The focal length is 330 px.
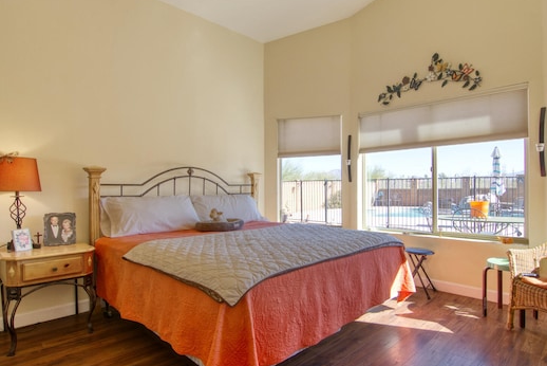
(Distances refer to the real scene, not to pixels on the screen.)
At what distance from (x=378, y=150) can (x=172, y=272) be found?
9.85 ft

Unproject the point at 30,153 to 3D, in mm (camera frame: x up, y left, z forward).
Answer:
(249, 2077, 2920)

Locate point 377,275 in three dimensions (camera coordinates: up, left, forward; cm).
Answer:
(-70, -79, 246)

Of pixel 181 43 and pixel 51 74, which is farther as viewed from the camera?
pixel 181 43

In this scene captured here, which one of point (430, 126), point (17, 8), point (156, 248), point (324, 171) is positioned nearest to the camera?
point (156, 248)

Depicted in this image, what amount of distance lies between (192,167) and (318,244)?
225 centimetres

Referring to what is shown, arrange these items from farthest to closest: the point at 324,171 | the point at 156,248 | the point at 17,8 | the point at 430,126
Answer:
the point at 324,171
the point at 430,126
the point at 17,8
the point at 156,248

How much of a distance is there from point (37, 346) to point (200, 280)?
1.71 metres

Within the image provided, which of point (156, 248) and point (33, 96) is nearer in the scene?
point (156, 248)

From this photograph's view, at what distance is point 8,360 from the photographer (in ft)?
7.51

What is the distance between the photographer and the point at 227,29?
4.43 metres

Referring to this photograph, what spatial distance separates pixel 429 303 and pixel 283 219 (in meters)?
2.20

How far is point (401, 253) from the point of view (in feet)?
9.06

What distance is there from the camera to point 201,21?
4.15m

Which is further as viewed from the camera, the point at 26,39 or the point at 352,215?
the point at 352,215

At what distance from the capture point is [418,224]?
3.89 metres

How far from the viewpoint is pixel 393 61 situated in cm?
388

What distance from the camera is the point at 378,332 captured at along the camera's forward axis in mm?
2572

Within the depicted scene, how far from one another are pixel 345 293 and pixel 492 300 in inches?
80.4

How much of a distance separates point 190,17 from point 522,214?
4.26 m

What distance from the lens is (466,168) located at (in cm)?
352

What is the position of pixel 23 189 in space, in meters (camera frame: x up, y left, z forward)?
(-0.05, 1.86, 2.55)

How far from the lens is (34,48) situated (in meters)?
2.96
